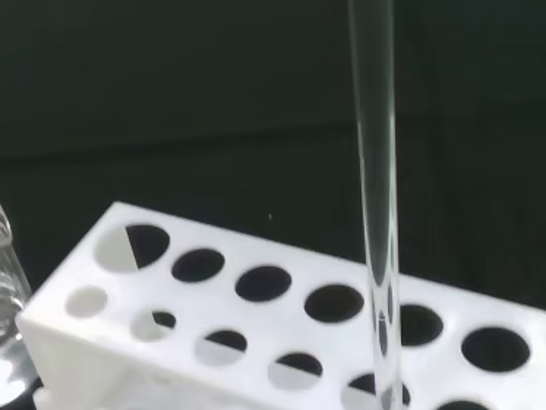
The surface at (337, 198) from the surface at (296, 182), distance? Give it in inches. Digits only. 1.1
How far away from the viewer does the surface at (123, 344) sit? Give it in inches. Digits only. 12.7
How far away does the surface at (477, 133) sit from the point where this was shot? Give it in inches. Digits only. 21.0
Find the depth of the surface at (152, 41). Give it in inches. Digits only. 25.8
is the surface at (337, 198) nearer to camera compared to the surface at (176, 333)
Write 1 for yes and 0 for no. 0
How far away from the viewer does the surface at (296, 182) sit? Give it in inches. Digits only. 20.4
